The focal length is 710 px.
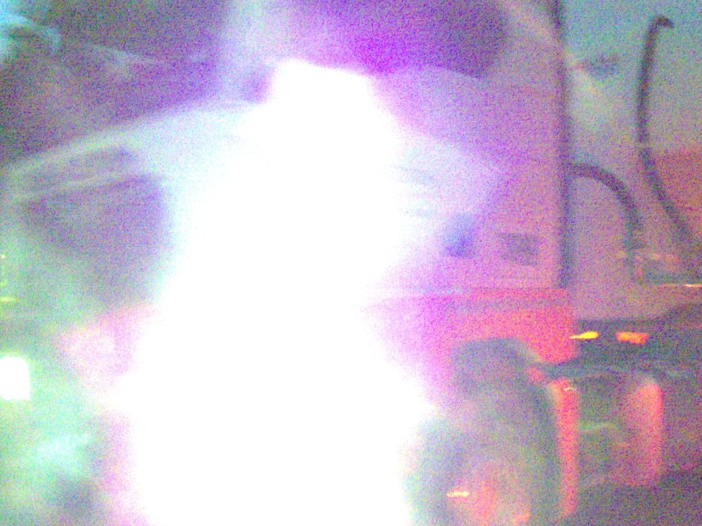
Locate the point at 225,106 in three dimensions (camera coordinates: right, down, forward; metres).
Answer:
(-0.53, -0.64, 2.99)

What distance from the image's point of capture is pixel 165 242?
3.19 metres

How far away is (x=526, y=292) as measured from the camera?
3.61 meters

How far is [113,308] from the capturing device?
368 cm

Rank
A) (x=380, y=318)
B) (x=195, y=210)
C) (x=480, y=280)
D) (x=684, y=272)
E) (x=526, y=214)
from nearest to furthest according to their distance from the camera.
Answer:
(x=380, y=318) < (x=195, y=210) < (x=480, y=280) < (x=526, y=214) < (x=684, y=272)

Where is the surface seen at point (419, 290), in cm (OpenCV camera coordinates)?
(27, 11, 297)

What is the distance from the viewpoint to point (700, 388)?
5092mm

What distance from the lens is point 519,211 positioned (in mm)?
3514

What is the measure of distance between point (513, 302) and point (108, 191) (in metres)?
2.12

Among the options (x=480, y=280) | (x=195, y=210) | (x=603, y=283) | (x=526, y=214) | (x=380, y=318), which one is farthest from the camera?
(x=603, y=283)

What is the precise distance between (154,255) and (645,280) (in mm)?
4527

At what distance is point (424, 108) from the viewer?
302 centimetres

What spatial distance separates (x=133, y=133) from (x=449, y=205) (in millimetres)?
1594

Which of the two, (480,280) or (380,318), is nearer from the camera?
(380,318)

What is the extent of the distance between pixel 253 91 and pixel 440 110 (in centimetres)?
80

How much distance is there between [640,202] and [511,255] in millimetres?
3052

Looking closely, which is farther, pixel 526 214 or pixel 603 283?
pixel 603 283

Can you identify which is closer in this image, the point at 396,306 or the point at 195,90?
the point at 396,306

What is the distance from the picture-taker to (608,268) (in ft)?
20.0

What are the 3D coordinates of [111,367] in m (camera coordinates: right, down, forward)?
(-1.27, 0.53, 3.65)

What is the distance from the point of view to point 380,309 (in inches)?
112

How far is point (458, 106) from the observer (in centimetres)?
318

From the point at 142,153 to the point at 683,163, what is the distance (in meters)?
4.83
